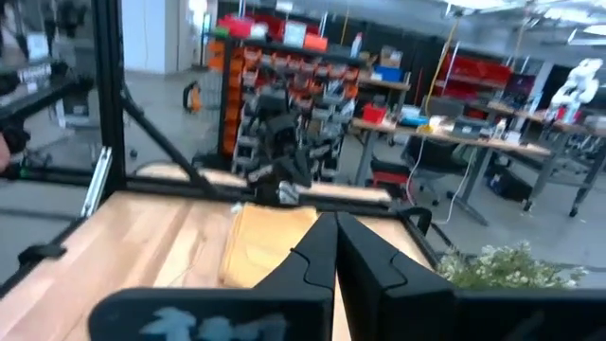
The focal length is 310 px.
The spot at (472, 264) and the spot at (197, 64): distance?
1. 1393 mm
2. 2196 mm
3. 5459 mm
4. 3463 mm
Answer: 3
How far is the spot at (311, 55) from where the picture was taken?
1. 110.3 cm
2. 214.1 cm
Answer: 2
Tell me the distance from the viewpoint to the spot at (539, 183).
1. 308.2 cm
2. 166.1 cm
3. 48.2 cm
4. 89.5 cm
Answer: 1
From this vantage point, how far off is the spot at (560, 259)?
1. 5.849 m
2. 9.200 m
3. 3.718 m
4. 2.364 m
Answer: 4
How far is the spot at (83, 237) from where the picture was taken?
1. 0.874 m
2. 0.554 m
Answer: 2
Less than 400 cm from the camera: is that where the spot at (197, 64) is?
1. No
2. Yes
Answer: 1
